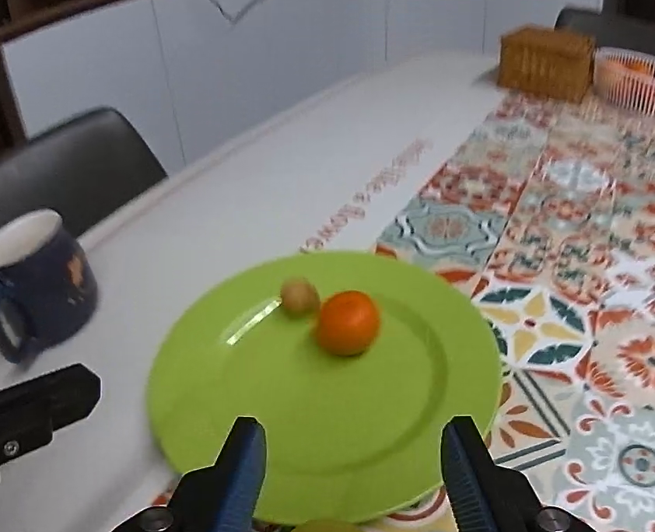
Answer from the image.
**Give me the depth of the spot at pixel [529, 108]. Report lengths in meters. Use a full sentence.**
Looking through the camera, the spot at pixel [529, 108] is about 0.687 meters away.

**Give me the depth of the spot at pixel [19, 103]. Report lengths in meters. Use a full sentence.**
Looking through the camera, the spot at pixel [19, 103] is about 0.769 meters away.

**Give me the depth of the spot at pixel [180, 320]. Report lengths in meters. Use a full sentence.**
Looking through the camera, the spot at pixel [180, 320] is about 0.325 meters away.

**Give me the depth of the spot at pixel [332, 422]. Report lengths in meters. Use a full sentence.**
Looking through the camera, the spot at pixel [332, 422] is about 0.267 meters away.

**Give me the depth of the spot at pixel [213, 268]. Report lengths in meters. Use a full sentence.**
Looking through the camera, the spot at pixel [213, 268] is about 0.407 meters away.

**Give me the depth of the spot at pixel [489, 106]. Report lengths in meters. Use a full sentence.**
Looking through the camera, the spot at pixel [489, 106] is about 0.695 meters away.

